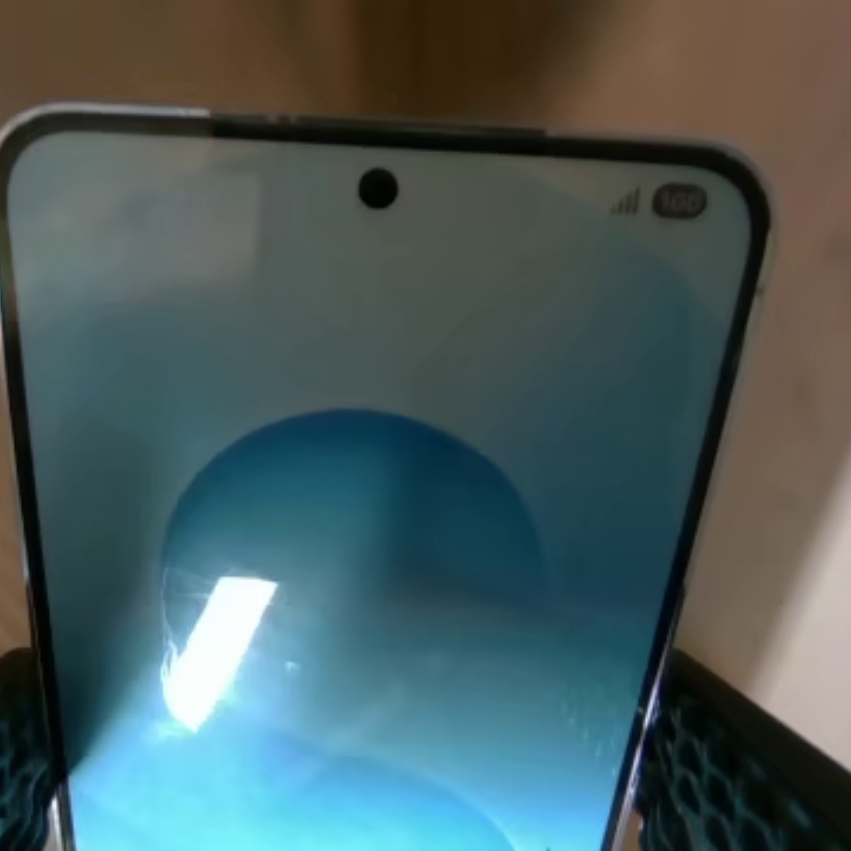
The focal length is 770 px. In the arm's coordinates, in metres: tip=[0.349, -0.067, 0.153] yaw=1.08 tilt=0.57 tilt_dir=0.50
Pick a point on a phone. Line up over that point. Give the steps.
Phone: at (377, 476)
Going straight down, the gripper lands at: (326, 698)
Error right in the image ≈ 0.009 m
Error up in the image ≈ 0.033 m
Image right, in the arm's axes = (cos(yaw), sin(yaw)) = (cos(1.08), sin(1.08)) = (0.471, 0.882)
Image up, in the arm's axes = (-sin(yaw), cos(yaw)) = (-0.882, 0.471)
Move = error right × image right + error up × image up = 0.009 × (0.471, 0.882) + 0.033 × (-0.882, 0.471) = (-0.025, 0.023) m
Goal = tip + move = (0.349, -0.067) + (-0.025, 0.023) = (0.324, -0.044) m
Length of the move = √((-0.025)² + 0.023²) = 0.034 m
Lined up before moving (within 0.02 m)? 0.034 ≥ 0.02, so no
